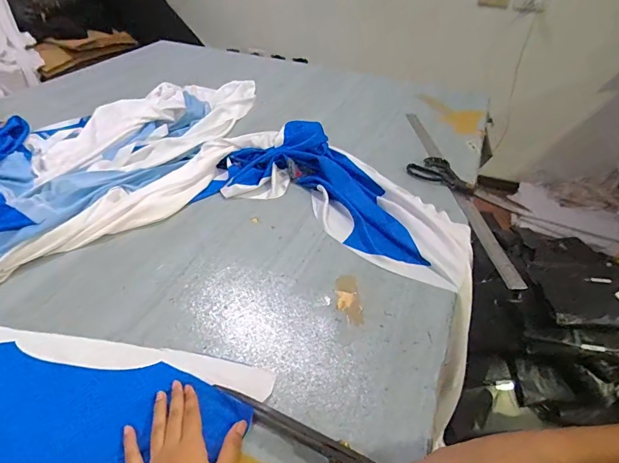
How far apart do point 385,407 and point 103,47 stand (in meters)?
2.099

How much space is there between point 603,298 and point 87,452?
1017 millimetres

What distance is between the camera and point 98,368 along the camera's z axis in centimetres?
46.5

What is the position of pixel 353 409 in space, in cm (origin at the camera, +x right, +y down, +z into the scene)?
(4.9, 19.7, 43.3)

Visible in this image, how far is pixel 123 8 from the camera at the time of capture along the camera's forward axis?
6.977ft

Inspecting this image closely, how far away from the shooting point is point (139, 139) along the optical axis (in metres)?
0.830

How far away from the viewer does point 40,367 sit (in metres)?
0.465

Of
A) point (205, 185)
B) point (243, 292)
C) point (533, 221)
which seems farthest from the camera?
point (533, 221)

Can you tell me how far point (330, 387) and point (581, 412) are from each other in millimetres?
766

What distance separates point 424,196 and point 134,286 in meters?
0.540

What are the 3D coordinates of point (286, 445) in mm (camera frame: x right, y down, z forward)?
(-24, 220, 401)

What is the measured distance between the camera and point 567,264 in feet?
3.027

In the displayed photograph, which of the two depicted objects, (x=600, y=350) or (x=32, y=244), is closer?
(x=32, y=244)

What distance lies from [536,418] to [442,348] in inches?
24.10

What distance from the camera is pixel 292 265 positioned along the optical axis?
61.1cm

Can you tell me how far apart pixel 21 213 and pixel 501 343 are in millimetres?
988

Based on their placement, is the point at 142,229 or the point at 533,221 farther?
the point at 533,221

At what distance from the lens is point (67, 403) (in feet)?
1.430

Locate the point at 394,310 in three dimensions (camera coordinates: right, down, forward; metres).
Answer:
(0.115, 0.108, 0.536)

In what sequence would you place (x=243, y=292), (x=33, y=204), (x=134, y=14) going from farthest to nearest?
(x=134, y=14)
(x=33, y=204)
(x=243, y=292)

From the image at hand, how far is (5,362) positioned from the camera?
46.8 centimetres

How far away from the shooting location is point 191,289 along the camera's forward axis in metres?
0.564

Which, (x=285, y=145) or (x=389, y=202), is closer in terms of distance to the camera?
(x=389, y=202)
